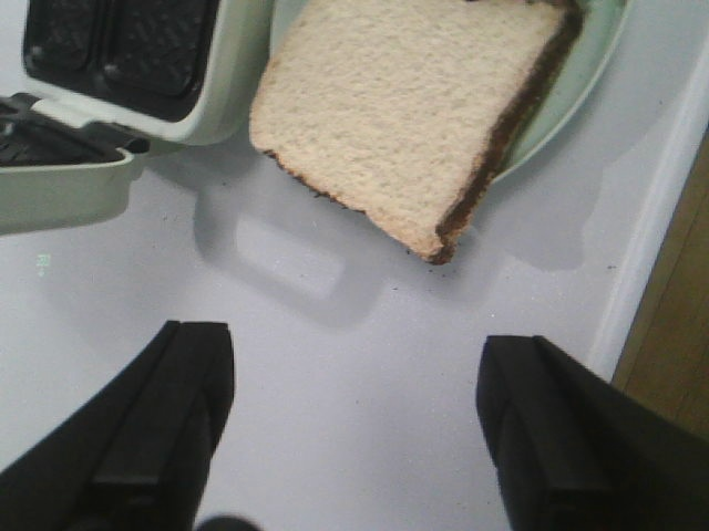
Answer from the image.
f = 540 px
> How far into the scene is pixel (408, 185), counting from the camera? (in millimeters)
About 216 mm.
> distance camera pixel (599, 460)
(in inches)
Around 3.1 in.
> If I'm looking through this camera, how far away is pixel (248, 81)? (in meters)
The camera is 0.300 m from pixel (248, 81).
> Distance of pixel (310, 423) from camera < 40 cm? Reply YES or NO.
YES.
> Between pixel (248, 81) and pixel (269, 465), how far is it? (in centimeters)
I'd say 22.4 cm.
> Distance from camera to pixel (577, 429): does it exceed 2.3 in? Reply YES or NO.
YES.
